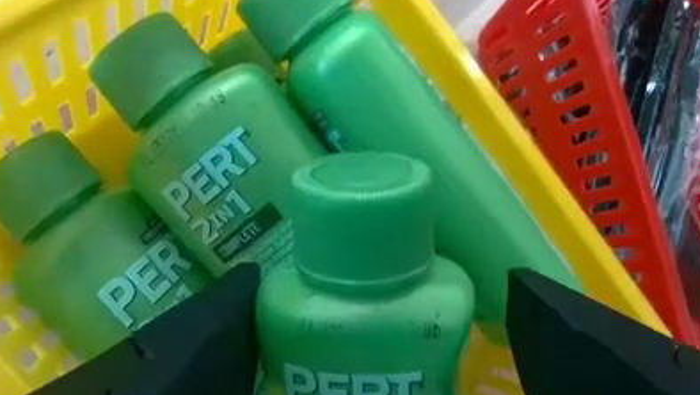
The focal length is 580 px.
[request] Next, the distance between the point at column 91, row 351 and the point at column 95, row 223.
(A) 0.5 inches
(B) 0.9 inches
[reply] B
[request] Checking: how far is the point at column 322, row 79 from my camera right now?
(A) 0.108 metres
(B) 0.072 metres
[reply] A
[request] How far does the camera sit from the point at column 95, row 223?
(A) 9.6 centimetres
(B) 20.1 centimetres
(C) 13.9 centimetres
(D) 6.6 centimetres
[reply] A
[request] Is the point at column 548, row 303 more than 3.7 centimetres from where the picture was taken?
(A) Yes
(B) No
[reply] A
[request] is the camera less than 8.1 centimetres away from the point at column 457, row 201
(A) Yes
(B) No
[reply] B
